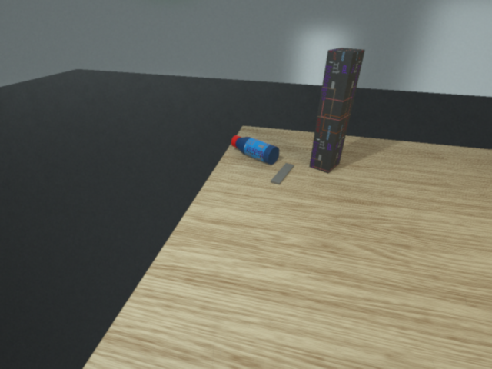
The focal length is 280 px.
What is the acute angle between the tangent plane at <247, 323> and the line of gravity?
About 90 deg
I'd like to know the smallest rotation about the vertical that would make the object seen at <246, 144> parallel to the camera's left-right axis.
About 42 deg
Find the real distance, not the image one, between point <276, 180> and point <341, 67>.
About 24.5 cm
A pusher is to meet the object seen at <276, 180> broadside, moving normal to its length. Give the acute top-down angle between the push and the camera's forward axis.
About 63 deg
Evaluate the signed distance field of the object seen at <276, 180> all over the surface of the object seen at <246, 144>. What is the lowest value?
About 2.2 cm
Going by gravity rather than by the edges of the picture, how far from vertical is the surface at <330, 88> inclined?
About 0 deg
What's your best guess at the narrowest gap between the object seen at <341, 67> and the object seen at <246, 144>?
About 7.3 cm
